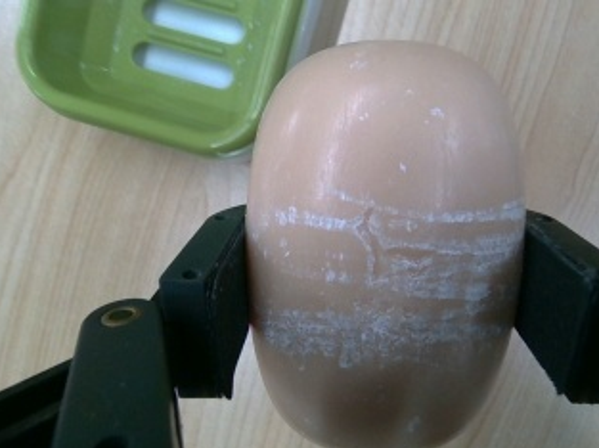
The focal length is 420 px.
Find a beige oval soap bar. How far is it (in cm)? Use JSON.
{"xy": [387, 200], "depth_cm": 7.4}
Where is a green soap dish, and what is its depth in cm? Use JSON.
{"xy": [157, 69], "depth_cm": 16.2}
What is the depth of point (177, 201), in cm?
17.6
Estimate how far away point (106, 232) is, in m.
0.181
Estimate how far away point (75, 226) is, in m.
0.182
